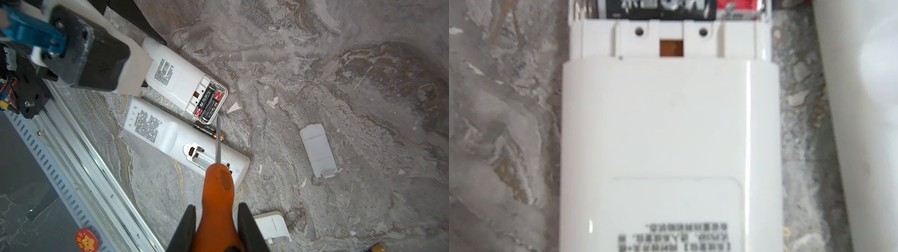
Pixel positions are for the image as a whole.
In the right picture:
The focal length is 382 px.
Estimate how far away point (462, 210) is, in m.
0.104
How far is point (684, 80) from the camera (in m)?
0.089
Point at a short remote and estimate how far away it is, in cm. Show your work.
Location: (669, 186)
Edge pixels: (560, 206), (782, 206)
Size in pixels = 782 - 560 = 222 px
True size ≈ 5.2 cm
Distance from the camera = focal length · true size / size in pixels = 382 · 5.2 / 222 = 8.9 cm
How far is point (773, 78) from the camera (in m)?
0.092
